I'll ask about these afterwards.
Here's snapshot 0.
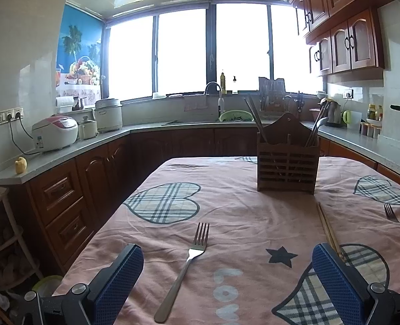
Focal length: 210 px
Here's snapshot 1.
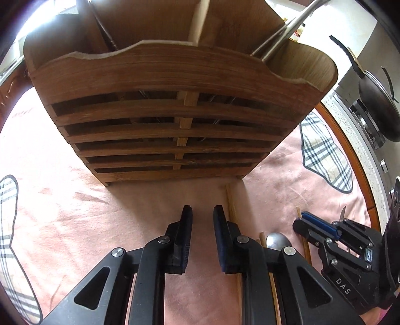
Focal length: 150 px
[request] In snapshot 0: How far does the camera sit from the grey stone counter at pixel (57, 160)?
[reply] Approximately 0.92 m.
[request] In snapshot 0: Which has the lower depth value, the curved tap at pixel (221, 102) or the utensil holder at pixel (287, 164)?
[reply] The utensil holder.
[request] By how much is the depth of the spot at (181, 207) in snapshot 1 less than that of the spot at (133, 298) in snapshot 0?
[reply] 0.10 m.
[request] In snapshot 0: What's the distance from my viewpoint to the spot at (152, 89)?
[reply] Approximately 2.32 m.
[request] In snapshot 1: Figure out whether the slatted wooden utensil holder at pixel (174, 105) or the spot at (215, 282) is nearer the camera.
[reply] The slatted wooden utensil holder at pixel (174, 105).
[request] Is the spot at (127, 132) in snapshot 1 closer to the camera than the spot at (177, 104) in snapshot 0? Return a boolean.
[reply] True
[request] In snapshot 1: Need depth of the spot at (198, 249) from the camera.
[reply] Approximately 0.11 m.
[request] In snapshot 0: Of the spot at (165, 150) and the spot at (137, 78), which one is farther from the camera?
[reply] The spot at (137, 78).
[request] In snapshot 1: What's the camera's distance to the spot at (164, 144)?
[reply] Approximately 0.09 m.
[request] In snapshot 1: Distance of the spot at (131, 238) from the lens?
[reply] Approximately 0.10 m.
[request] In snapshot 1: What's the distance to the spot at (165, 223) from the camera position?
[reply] Approximately 0.11 m.
